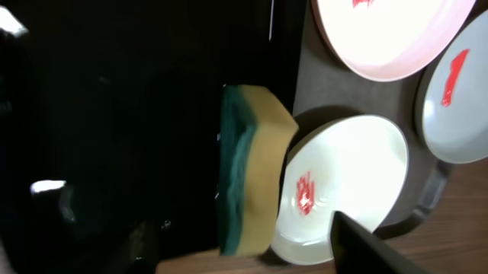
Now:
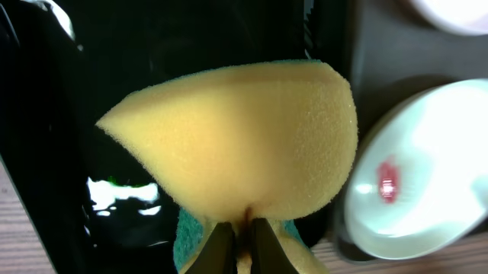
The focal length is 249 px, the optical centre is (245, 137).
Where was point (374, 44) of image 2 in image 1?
[300, 75]
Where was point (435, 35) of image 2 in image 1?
[347, 75]
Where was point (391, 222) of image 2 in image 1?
[306, 231]
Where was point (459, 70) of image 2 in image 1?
[364, 106]
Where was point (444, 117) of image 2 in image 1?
[352, 143]
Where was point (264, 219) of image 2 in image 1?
moved
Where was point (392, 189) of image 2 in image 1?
[307, 201]
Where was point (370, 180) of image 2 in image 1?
[292, 192]
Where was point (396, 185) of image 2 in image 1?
[310, 198]
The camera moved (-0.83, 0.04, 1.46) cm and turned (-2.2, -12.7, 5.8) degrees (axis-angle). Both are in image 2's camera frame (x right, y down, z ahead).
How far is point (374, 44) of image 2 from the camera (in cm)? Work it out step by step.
Same point in image 1: (300, 75)
Lens distortion: small
Without the rotation = (300, 75) rotated by (2.2, 12.7, -5.8) degrees = (355, 51)
Parallax in x = 355 − 374 = -19 px
Pixels from centre = 355 − 245 = 110 px
Depth = (focal length × move right − pixels from centre × move ahead) ÷ parallax = (249 × (-0.83) − 110 × 1.46) ÷ (-19) = (-206.67 − 160.6) ÷ (-19) = -367.27 ÷ (-19) = 19.3 cm
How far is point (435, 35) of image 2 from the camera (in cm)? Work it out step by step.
Same point in image 1: (347, 75)
Lens distortion: small
Without the rotation = (347, 75) rotated by (2.2, 12.7, -5.8) degrees = (412, 42)
Parallax in x = 412 − 435 = -23 px
Pixels from centre = 412 − 245 = 167 px
Depth = (focal length × move right − pixels from centre × move ahead) ÷ parallax = (249 × (-0.83) − 167 × 1.46) ÷ (-23) = (-206.67 − 243.82) ÷ (-23) = -450.49 ÷ (-23) = 19.6 cm
